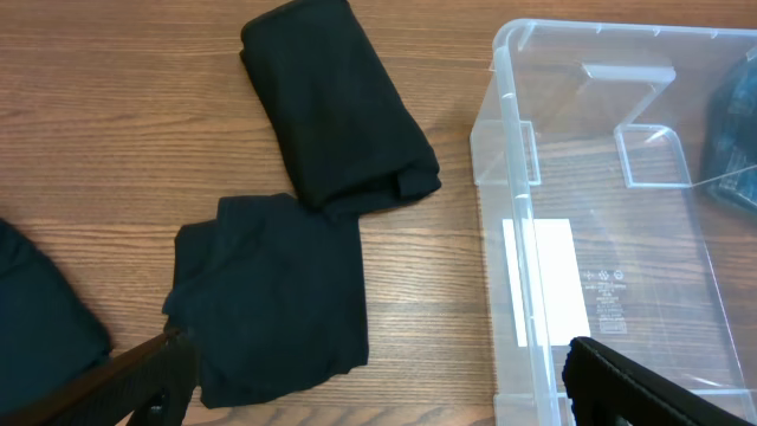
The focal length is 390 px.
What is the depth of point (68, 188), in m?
0.376
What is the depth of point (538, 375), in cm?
22.5
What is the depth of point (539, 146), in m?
0.427
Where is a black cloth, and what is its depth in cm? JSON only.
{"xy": [361, 163], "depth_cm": 33.8}
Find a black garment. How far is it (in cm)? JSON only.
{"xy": [53, 336], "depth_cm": 30.7}
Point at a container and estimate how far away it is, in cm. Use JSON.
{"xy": [595, 134], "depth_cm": 43.5}
